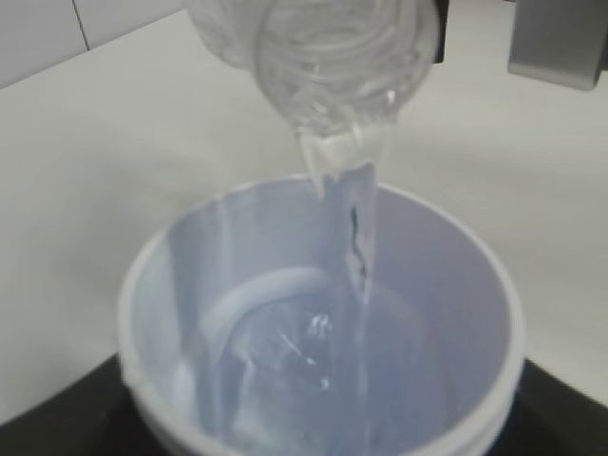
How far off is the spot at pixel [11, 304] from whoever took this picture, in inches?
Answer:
Maybe 9.9 inches.
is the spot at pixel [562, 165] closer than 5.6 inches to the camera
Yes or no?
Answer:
No.
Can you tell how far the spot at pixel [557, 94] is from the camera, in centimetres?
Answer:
That's 42.9 centimetres.
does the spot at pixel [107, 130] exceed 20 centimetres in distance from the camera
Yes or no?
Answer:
Yes.
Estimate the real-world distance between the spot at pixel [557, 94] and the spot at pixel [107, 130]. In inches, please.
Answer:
Around 15.5 inches.
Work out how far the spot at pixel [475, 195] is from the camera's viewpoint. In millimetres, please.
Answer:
Estimated at 321 millimetres.
